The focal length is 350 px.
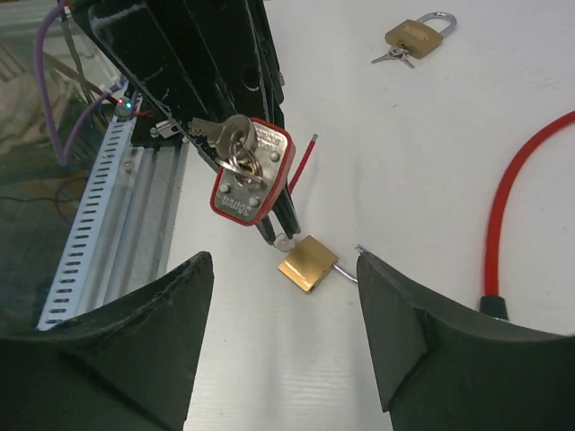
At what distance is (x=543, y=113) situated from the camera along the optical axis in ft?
1.401

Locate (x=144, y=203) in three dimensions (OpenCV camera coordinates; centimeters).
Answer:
(-17.5, -1.8, 42.1)

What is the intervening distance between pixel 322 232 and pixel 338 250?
0.026 metres

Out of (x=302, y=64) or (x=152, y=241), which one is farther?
(x=302, y=64)

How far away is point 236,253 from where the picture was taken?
370 mm

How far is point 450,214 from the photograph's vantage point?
0.369m

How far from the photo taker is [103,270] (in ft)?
1.244

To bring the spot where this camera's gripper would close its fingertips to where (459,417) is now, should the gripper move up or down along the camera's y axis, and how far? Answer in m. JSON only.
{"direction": "down", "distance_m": 0.022}

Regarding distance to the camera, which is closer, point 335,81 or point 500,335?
point 500,335

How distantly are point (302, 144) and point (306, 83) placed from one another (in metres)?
0.116

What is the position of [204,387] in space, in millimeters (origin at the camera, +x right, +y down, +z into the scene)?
(-75, 150, 307)

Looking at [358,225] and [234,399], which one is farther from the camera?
[358,225]

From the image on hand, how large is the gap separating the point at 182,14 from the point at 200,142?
0.164 ft

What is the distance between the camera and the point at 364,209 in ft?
1.256

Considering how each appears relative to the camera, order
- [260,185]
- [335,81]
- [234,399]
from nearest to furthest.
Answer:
[260,185] < [234,399] < [335,81]

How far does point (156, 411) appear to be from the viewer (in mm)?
86

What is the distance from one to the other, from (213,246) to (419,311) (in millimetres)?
314

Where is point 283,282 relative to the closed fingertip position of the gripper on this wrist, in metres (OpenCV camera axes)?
(-0.004, 0.047, 0.200)

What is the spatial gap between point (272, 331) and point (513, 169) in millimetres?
313

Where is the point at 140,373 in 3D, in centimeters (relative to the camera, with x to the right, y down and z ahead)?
(-3.3, 3.4, 7.6)

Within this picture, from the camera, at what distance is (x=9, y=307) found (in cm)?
40.2

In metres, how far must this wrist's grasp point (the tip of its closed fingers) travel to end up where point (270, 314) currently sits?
0.200

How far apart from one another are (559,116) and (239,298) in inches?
17.21

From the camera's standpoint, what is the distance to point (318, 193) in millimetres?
399

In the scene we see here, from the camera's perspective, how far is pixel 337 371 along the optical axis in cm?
30.3

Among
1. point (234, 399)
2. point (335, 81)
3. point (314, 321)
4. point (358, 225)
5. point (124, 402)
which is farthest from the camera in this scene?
point (335, 81)

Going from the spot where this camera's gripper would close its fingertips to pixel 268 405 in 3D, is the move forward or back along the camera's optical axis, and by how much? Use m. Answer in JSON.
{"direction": "forward", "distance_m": 0.145}
